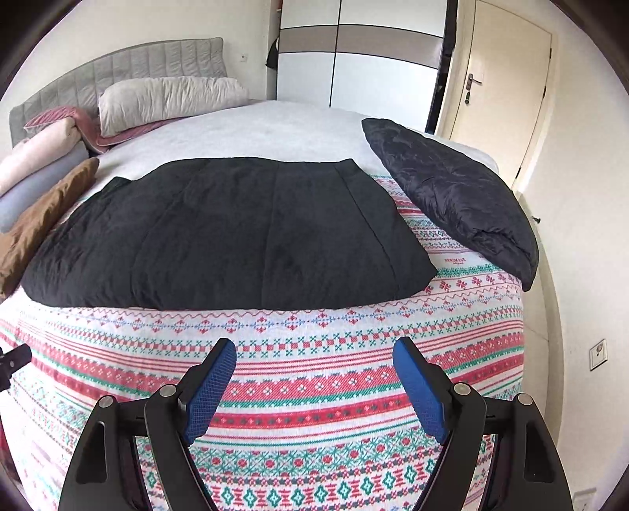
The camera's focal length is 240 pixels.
In camera coordinates, the black garment @ [235, 232] has a depth of 9.7 inches.
Of pixel [194, 372] and the cream pillow @ [169, 98], the shallower in depth is pixel [194, 372].
Checking the dark quilted jacket @ [456, 193] against the plain grey sheet @ [274, 125], the farther from the camera turns out to be the plain grey sheet.
Of pixel [520, 232] and pixel [287, 344], the lower depth value goes to pixel [287, 344].
